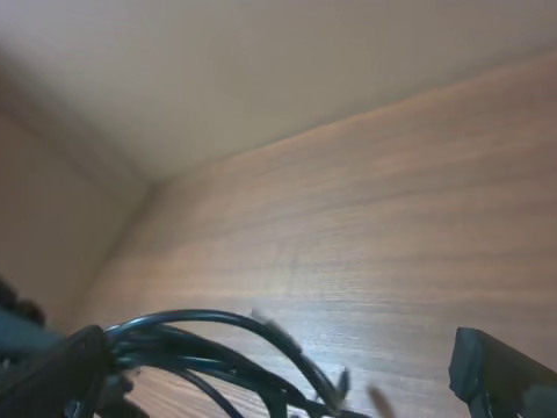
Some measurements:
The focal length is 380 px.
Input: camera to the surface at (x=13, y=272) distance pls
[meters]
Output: about 0.862 meters
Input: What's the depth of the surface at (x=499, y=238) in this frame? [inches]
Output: about 15.5 inches
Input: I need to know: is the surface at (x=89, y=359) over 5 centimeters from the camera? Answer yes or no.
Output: yes
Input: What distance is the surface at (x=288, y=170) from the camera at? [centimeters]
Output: about 73.4 centimeters
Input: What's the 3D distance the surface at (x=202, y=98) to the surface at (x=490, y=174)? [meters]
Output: about 0.594 meters
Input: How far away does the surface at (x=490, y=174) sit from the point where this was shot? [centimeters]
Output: about 44.9 centimeters
